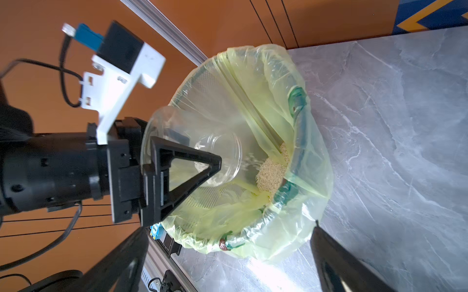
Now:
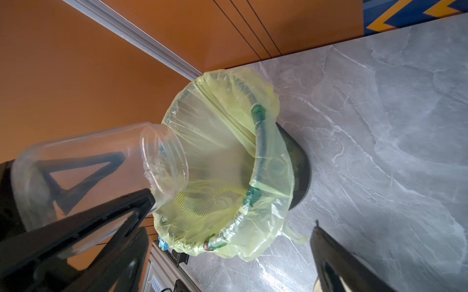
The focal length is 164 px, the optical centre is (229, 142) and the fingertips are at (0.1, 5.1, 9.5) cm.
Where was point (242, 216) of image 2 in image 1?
[274, 215]
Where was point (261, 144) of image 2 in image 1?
[302, 133]
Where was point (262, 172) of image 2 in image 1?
[301, 166]
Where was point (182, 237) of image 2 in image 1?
[191, 232]
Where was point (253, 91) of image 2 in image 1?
[292, 71]
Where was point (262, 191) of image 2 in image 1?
[299, 188]
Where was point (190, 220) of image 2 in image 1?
[197, 212]
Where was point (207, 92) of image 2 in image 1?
[227, 71]
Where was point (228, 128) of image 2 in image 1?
[242, 116]
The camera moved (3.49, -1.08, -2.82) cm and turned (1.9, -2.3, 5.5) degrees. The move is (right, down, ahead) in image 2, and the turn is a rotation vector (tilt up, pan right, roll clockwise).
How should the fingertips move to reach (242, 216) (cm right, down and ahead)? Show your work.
In image 1: (274, 215)
Lens distortion: small
Without the rotation = (274, 215) rotated by (-1.9, 2.3, -5.5) degrees = (289, 217)
Shift in x = 289 - 242 = 47 px
Pixels from centre = 289 - 229 = 60 px
Depth = (focal length × move right - pixels from centre × move ahead) / shift = (164 × 3.49 - 60 × (-2.82)) / 47 = (572.36 - (-169.2)) / 47 = 741.56 / 47 = 15.8 cm
Right of the camera ≈ 1.3 cm
Down from the camera ≈ 6.6 cm
Offset = (right, down, depth) - fingertips = (1.3, 6.6, 15.8) - (0.1, 5.1, 9.5) = (1.2, 1.5, 6.3) cm
Between the fingers? no
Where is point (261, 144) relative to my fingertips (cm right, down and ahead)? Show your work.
In image 1: (302, 133)
Lens distortion: small
Without the rotation = (302, 133) rotated by (-1.9, 2.3, -5.5) degrees = (309, 131)
Shift in x = 309 - 261 = 48 px
Pixels from centre = 309 - 229 = 80 px
Depth = (focal length × move right - pixels from centre × move ahead) / shift = (164 × 3.49 - 80 × (-2.82)) / 48 = (572.36 - (-225.6)) / 48 = 797.96 / 48 = 16.6 cm
Right of the camera = (x - centre x) × depth / focal length = (261 - 229) × 16.6 / 164 = 3.2 cm
Down from the camera = (y - centre y) × depth / focal length = (144 - 142) × 16.6 / 164 = 0.2 cm
Offset = (right, down, depth) - fingertips = (3.2, 0.2, 16.6) - (0.1, 5.1, 9.5) = (3.1, -4.9, 7.1) cm
Between the fingers? no
